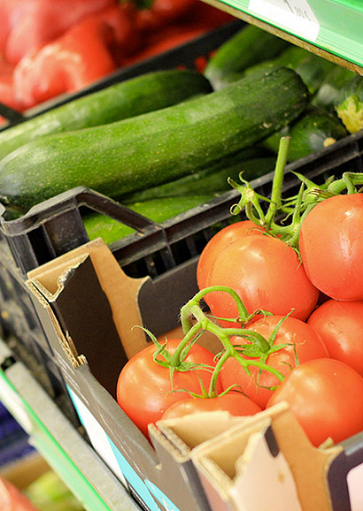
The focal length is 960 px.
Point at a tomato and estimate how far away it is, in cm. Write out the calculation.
Location: (261, 278)
Endpoints: (211, 269), (317, 290)
Size in the image = √((317 − 211)² + (290 − 269)²) = 108 px
Physical size ≈ 6.6 cm
Depth = focal length × physical size ÷ size in the image = 960 × 6.6 ÷ 108 = 58.7 cm
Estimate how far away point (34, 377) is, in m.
0.830
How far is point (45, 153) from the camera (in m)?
0.780
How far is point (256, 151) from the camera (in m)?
0.861
